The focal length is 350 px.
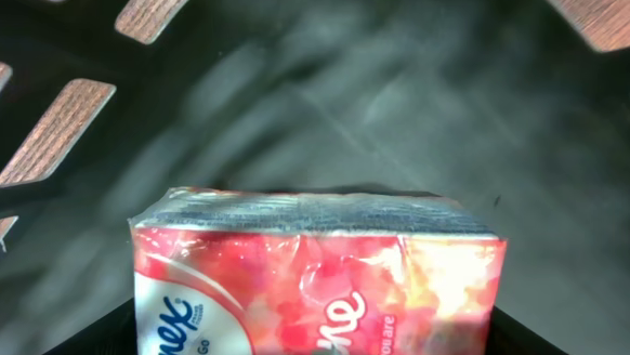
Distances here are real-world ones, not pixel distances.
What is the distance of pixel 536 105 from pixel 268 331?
85 mm

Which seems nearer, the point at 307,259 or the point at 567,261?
the point at 307,259

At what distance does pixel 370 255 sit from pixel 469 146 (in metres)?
0.05

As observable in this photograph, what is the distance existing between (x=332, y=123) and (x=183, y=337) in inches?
2.34

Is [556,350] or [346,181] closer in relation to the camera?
[556,350]

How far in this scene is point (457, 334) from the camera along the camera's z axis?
65mm

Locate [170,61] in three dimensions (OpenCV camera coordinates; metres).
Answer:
(-0.036, -0.029, 0.086)

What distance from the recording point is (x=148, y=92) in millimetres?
88

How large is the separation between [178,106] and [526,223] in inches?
3.95

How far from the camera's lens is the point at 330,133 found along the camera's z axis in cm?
9.3

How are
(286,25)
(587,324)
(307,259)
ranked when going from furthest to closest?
(587,324) → (286,25) → (307,259)

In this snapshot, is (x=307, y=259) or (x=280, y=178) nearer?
(x=307, y=259)

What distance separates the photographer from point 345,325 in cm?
6.3

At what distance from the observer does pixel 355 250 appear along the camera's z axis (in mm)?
61

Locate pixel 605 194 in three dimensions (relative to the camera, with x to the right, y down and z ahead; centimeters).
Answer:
(7.9, 0.5, 9.6)

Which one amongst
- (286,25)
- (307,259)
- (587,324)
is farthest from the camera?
(587,324)

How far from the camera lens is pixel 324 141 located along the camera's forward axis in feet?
0.31

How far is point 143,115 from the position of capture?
89 mm

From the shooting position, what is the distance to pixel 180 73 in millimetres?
87

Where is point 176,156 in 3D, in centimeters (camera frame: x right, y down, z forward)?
(-3.6, -0.6, 9.2)

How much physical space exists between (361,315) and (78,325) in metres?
0.09

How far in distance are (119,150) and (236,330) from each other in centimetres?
5.8

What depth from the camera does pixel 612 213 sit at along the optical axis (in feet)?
0.32
